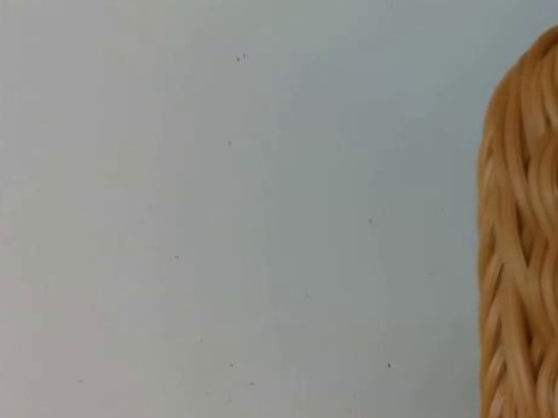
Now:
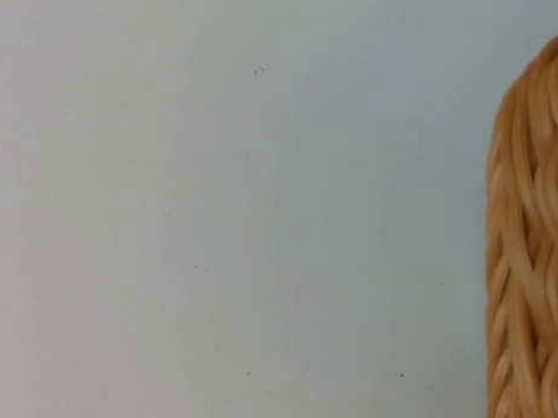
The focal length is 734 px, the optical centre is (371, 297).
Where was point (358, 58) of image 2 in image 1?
[351, 51]
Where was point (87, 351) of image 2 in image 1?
[78, 348]
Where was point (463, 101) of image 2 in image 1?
[458, 95]
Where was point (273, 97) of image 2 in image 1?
[264, 92]
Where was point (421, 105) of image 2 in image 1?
[415, 98]
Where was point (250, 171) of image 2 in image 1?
[242, 166]
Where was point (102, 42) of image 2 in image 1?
[92, 37]
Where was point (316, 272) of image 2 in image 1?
[309, 267]
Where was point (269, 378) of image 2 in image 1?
[262, 375]
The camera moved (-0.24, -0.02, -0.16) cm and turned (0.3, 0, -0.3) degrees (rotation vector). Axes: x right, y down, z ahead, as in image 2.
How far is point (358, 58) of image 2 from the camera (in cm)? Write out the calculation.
In image 1: (351, 51)
Lens distortion: small
Without the rotation = (351, 51) rotated by (-0.3, 0, 0.3) degrees = (352, 55)
Disparity in x = 352 - 358 = -6 px, too small to triangulate
Depth by eye: about 32.5 cm
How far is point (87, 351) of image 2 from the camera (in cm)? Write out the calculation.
In image 1: (78, 348)
Lens distortion: small
Without the rotation = (78, 348) rotated by (-0.3, 0, 0.3) degrees = (78, 350)
Disparity in x = 78 - 87 = -9 px, too small to triangulate
Depth by eye: about 25.4 cm
